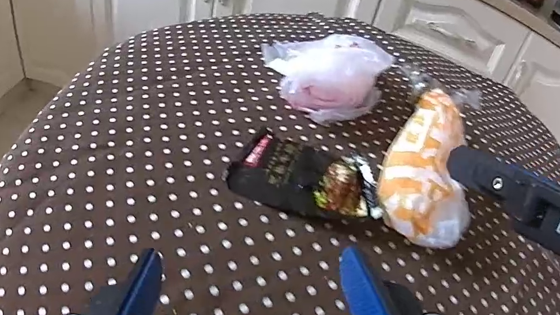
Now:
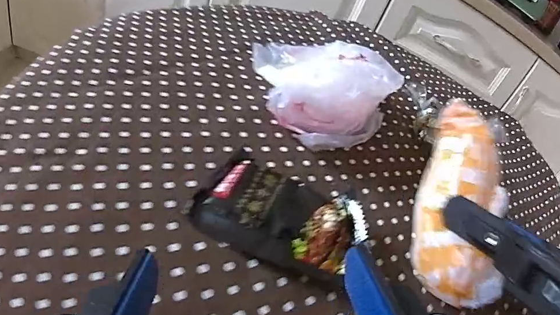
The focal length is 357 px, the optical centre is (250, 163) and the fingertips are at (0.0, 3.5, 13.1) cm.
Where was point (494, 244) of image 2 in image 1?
[499, 188]
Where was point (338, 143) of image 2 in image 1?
[343, 117]
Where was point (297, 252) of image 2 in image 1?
[319, 202]
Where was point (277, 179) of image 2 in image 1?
[296, 147]
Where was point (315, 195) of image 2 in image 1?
[329, 158]
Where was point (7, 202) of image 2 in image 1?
[69, 188]
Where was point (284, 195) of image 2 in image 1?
[302, 160]
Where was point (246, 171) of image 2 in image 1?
[269, 144]
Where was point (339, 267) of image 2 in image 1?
[356, 211]
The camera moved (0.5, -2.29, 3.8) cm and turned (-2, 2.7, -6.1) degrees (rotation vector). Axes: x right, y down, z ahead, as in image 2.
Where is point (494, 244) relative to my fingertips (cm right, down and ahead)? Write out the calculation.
Match in image 1: (499, 188)
Lens distortion: too large to triangulate
Depth by eye: about 13.4 cm
Right of the camera: about 11.3 cm
Down from the camera: about 3.8 cm
Offset = (right, down, depth) - fingertips = (11.3, 3.8, 13.4) - (0.0, 3.5, 13.1) = (11.3, 0.3, 0.3) cm
Between the fingers? no
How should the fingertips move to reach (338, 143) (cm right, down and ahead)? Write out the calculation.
Match in image 1: (343, 117)
Lens distortion: small
With the camera's turn undone = (343, 117) rotated by (2, -2.7, 6.1) degrees = (331, 114)
Disparity in y = 114 - 143 = -29 px
Pixels from centre = 114 - 163 = -49 px
Depth = (focal length * move down - pixels from centre * move ahead) / disparity = (357 * (-2.29) - (-49) * 3.8) / (-29) = (-817.53 - (-186.2)) / (-29) = -631.33 / (-29) = 21.8 cm
Right of the camera = (x - centre x) * depth / focal length = (338 - 250) * 21.8 / 357 = 5.4 cm
Down from the camera = (y - centre y) * depth / focal length = (143 - 163) * 21.8 / 357 = -1.2 cm
Offset = (right, down, depth) - fingertips = (5.4, -1.2, 21.8) - (0.0, 3.5, 13.1) = (5.4, -4.7, 8.7) cm
Between the fingers? no
